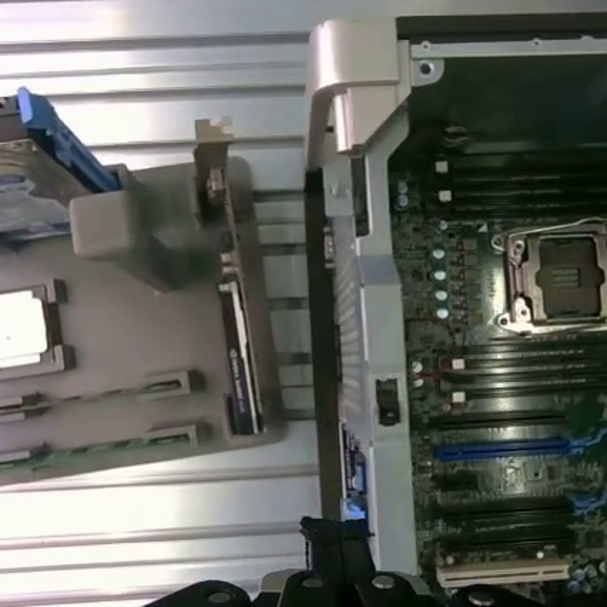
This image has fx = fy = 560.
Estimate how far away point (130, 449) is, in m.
0.373
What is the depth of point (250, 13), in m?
0.419
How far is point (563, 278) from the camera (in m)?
0.391
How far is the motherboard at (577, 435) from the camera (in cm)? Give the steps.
Real span ~ 30.6 cm
Edges: (577, 153), (577, 594)
Span in pixels = 594 - 153 = 441 px
Depth = focal length * real span / span in pixels = 560 * 30.6 / 441 = 38.9 cm
